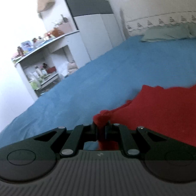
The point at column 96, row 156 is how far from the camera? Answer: Depth: 0.057 m.
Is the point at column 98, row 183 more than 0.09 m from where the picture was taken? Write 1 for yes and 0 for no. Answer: 0
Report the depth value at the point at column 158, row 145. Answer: The depth is 0.060 m.
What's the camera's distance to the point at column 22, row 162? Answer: Maybe 0.043 m.
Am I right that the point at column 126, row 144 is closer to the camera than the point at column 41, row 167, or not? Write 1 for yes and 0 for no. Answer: 0
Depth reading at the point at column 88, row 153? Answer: That's 0.059 m.
